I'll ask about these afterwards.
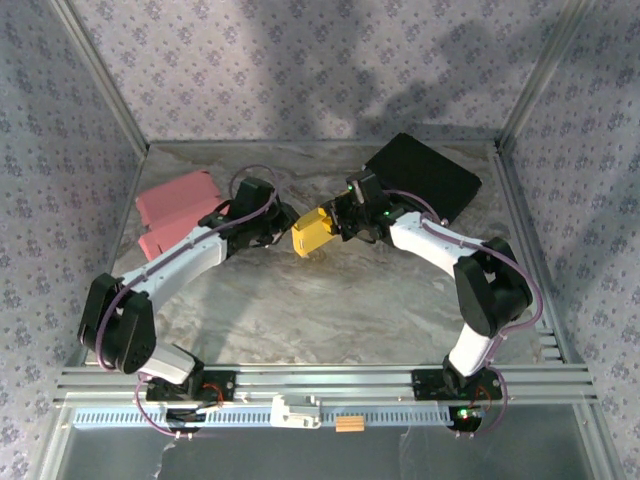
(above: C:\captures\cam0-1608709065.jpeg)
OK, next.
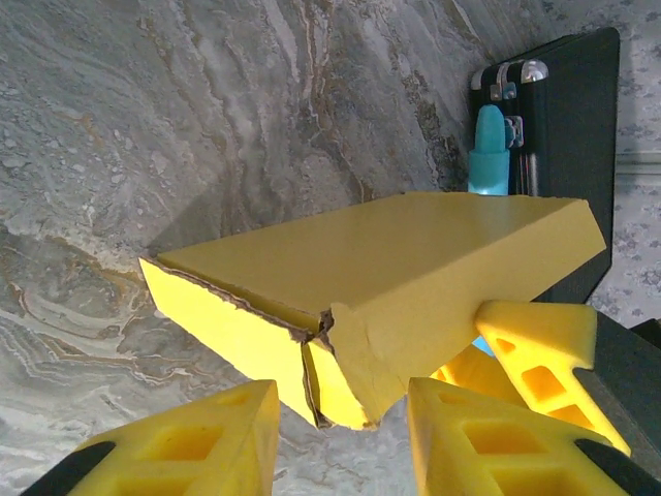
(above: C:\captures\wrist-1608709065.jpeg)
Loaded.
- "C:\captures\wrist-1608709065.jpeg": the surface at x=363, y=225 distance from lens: 215 mm.
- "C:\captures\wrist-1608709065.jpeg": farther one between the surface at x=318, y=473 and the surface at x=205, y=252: The surface at x=318, y=473.
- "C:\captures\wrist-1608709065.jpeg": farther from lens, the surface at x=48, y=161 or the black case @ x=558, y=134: The black case @ x=558, y=134.
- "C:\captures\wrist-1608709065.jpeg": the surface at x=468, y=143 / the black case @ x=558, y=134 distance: 75 mm.
